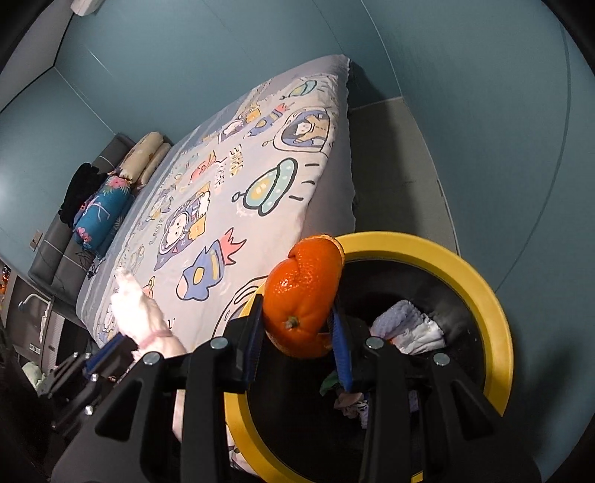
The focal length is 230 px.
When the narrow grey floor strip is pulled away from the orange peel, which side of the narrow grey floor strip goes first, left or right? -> right
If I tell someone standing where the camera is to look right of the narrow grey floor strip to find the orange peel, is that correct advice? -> no
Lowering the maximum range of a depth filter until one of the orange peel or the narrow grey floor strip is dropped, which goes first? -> the narrow grey floor strip
